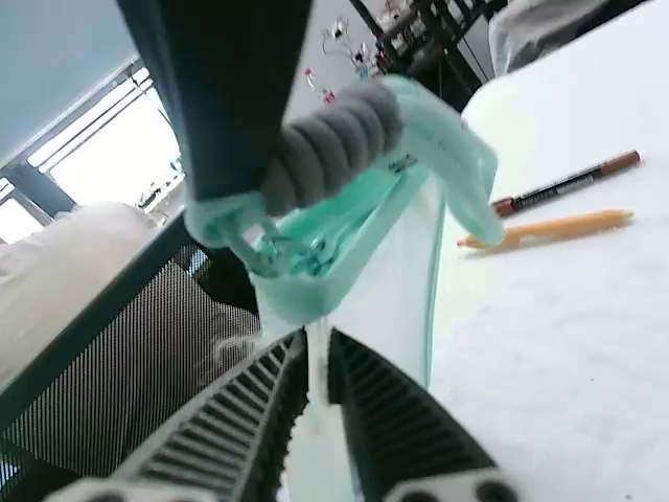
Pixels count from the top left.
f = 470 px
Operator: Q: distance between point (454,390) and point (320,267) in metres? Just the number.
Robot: 0.229
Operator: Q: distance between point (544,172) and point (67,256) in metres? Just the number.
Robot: 0.728
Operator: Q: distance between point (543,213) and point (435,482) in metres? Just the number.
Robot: 0.345
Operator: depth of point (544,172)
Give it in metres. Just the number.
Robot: 0.423
